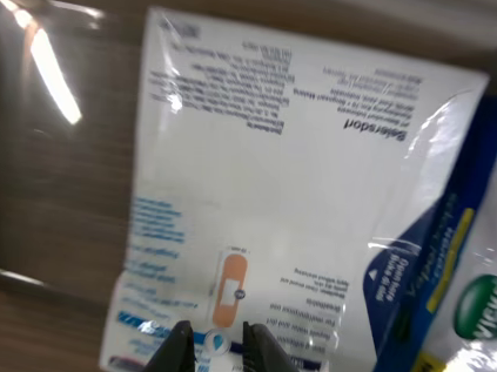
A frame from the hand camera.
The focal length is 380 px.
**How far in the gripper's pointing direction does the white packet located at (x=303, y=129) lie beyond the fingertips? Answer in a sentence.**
The axial distance from the jaws to the white packet located at (x=303, y=129) is 2.3 centimetres.

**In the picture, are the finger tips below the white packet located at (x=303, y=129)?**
Yes.

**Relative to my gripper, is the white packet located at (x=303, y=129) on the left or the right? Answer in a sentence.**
In this image, the white packet located at (x=303, y=129) sits on the gripper's right.

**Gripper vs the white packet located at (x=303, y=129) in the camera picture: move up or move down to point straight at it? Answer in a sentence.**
In the wrist camera frame, the gripper points at the white packet located at (x=303, y=129) by going up.

